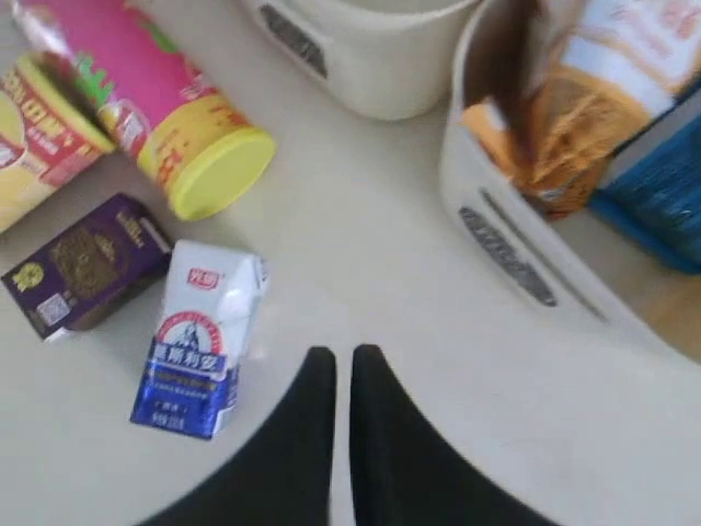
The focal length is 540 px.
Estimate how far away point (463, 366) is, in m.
0.32
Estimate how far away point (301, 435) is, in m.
0.08
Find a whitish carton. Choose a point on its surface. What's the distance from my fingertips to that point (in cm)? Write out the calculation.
Where the fingertips would meet: at (345, 382), depth: about 12.0 cm
Whitish carton: at (198, 334), depth: about 28.2 cm
Ahead = object depth - fingertip depth = 28.2 - 12.0 = 16.2 cm
Right of the fingertips: about -7.7 cm
Down from the fingertips: about 1.8 cm
Straight-line distance = sqrt(ahead^2 + right^2 + down^2) = sqrt(16.2^2 + (-7.7)^2 + 1.8^2) = 18.0 cm
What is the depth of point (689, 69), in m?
0.21
